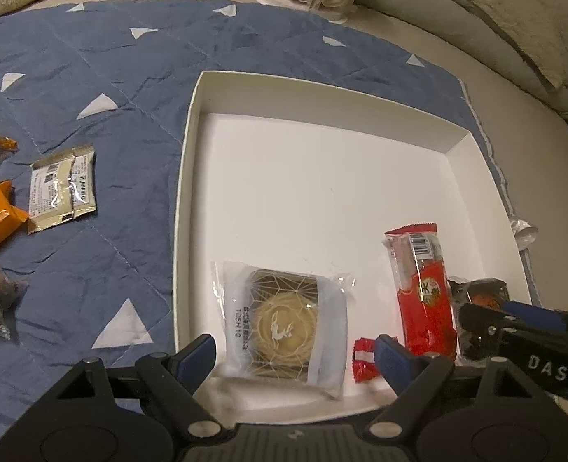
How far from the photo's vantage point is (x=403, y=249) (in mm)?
247

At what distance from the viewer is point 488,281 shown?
250 millimetres

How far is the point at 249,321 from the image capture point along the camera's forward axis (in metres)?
0.178

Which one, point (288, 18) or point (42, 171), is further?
point (288, 18)

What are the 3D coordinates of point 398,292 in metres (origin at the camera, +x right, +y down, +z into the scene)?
(0.098, 0.051, 0.248)

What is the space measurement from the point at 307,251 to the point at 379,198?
0.335ft

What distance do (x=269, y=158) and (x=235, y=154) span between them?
3.1 centimetres

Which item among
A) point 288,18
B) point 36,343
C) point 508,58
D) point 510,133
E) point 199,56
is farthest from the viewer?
point 508,58

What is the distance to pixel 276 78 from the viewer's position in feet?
0.861

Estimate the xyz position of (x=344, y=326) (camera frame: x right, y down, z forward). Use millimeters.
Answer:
(40, 62, 193)

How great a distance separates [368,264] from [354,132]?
6.13 inches

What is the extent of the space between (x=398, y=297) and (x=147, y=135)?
269 mm

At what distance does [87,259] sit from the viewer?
7.79 inches

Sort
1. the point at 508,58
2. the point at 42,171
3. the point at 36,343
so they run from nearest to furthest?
the point at 36,343 < the point at 42,171 < the point at 508,58

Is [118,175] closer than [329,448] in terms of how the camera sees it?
No

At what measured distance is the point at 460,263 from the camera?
0.291 meters

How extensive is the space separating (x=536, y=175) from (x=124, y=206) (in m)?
0.738

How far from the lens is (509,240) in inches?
10.67

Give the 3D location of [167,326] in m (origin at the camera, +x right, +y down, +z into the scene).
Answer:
(-0.080, 0.063, 0.193)

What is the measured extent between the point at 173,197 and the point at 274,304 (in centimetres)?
12.4

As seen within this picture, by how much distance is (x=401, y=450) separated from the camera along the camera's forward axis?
0.047 m

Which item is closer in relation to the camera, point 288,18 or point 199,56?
point 199,56

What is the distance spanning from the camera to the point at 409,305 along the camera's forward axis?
233mm
